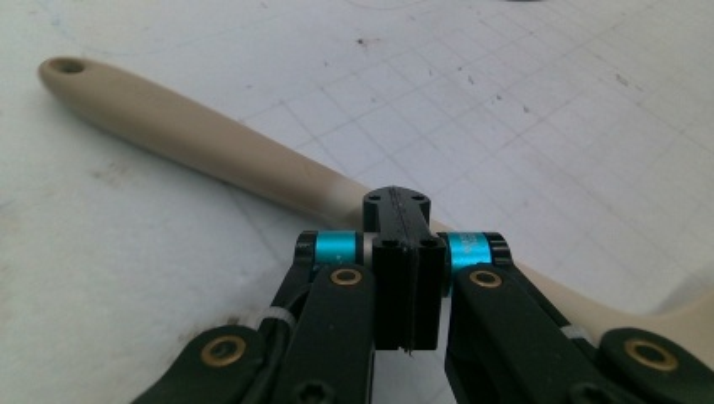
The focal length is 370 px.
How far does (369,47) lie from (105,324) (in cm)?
16.1

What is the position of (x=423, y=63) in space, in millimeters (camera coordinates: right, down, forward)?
(34, -71, 185)

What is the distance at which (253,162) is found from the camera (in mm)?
111

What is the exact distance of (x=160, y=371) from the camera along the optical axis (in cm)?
9.5

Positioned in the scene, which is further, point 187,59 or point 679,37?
point 679,37

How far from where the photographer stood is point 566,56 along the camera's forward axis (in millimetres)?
208

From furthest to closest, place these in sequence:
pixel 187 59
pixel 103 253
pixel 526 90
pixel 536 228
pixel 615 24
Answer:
pixel 615 24 > pixel 526 90 > pixel 187 59 > pixel 536 228 > pixel 103 253

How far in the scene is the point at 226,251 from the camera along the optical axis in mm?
116

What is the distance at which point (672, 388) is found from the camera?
4.7 centimetres

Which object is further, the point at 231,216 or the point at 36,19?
the point at 36,19

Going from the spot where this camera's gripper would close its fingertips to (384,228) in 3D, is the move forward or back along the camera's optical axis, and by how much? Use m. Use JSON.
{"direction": "back", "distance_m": 0.034}

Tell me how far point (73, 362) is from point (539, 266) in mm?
143

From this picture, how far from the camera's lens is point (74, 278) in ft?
0.344

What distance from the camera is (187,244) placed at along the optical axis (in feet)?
0.378

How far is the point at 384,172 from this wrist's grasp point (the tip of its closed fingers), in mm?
34

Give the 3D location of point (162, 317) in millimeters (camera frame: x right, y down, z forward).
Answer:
(-55, 33, 102)

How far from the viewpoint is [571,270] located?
0.129m

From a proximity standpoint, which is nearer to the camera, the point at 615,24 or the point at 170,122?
the point at 170,122

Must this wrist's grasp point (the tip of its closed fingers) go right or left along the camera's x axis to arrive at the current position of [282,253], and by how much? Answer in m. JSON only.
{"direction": "left", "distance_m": 0.034}

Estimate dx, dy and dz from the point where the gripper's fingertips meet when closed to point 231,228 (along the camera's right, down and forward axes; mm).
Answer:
(-51, 1, 7)

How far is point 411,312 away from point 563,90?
169 mm

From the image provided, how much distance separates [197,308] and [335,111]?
0.095m

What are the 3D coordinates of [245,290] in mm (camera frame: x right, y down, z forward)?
(-34, 27, 110)

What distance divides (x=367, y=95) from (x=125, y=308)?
0.123 meters

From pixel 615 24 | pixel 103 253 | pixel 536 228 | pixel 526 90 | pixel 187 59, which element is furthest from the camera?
pixel 615 24

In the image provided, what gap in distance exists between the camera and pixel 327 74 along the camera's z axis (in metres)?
0.170

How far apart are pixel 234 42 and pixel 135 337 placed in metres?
0.136
